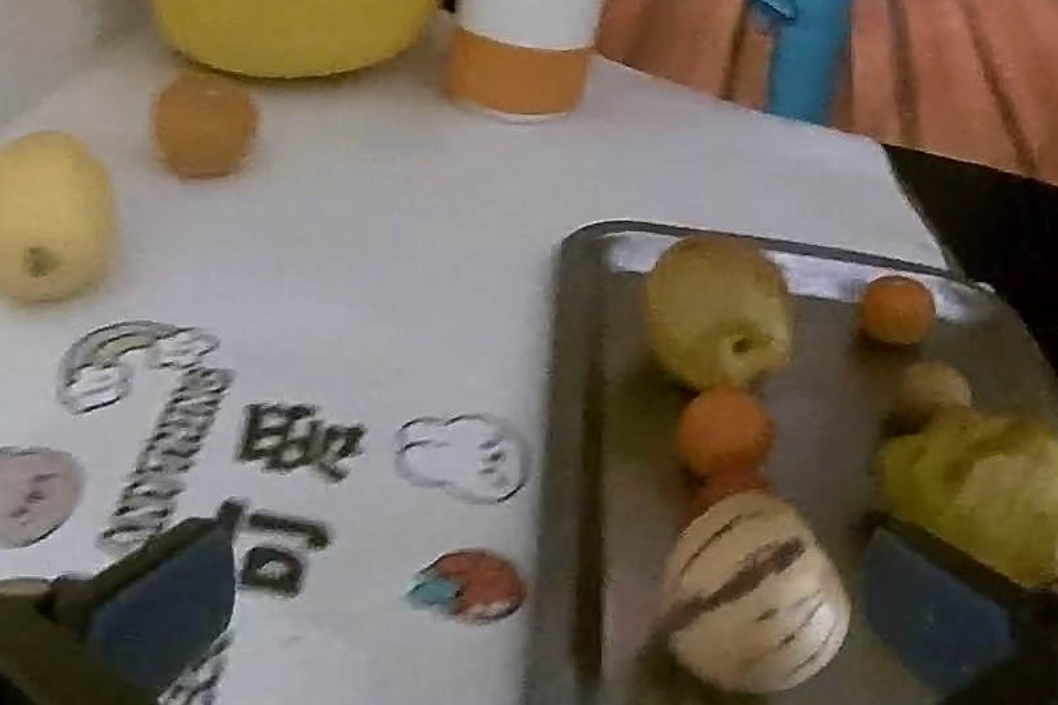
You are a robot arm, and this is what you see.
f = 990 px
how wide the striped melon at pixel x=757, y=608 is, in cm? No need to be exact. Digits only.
4
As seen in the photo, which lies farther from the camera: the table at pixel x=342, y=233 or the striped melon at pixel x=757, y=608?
table
